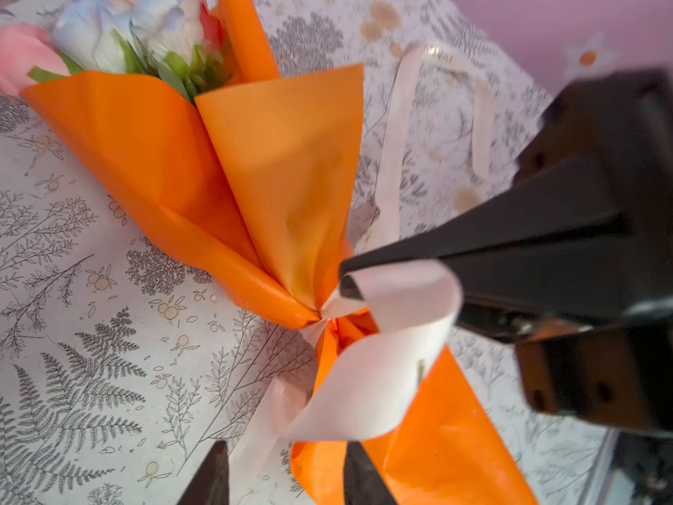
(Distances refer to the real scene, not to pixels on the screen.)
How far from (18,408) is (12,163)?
0.19 meters

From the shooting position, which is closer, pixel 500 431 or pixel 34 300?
pixel 34 300

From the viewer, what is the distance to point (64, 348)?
22.2cm

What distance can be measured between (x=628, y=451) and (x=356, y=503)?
425 millimetres

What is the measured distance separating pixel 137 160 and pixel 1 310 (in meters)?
0.15

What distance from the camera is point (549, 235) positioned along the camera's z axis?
10.6 cm

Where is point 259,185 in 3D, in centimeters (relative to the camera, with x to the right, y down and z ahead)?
(-5.3, -4.1, 21.7)

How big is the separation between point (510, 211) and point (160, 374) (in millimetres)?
253

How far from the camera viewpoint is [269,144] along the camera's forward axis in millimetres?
213

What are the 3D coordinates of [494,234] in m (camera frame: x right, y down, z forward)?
(0.046, -0.005, 0.108)

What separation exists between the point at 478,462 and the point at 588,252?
0.19 meters

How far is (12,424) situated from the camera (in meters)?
0.20

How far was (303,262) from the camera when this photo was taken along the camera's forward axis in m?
0.23

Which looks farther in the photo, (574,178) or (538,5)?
(538,5)

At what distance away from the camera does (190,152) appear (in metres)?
0.24

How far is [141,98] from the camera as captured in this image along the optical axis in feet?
0.71

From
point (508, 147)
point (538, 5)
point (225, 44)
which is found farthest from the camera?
point (538, 5)

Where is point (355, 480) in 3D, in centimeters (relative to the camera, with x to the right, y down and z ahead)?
(0.4, 5.0, 7.7)

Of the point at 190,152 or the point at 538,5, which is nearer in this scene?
the point at 190,152

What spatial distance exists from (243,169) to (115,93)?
0.323 ft

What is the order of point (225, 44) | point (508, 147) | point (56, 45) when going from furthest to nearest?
point (508, 147) → point (225, 44) → point (56, 45)

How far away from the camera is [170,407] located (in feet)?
0.78

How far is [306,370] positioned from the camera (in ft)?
0.93
